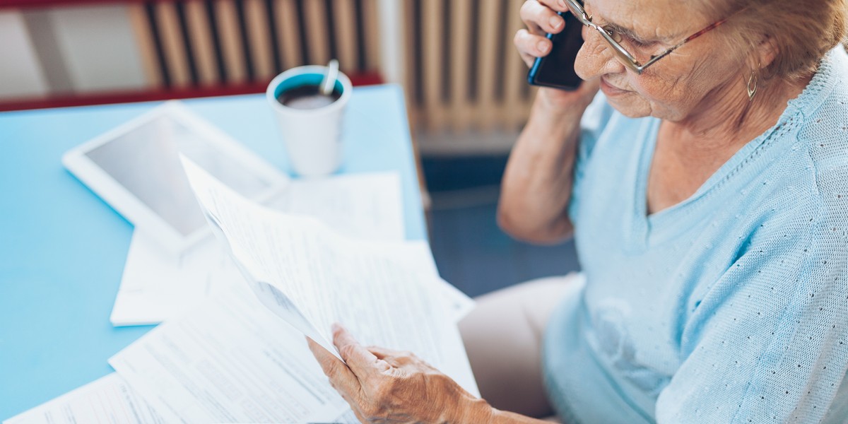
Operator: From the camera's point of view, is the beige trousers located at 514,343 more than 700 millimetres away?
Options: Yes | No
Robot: Yes
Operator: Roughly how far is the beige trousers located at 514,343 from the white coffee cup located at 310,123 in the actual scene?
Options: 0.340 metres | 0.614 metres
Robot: 0.340 metres
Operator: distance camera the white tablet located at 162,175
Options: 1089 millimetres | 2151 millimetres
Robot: 1089 millimetres
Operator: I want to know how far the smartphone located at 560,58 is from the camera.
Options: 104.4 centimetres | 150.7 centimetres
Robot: 104.4 centimetres
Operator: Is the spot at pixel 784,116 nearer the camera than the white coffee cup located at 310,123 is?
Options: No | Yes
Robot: Yes
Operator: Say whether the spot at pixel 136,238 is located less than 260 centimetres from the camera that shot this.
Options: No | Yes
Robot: Yes
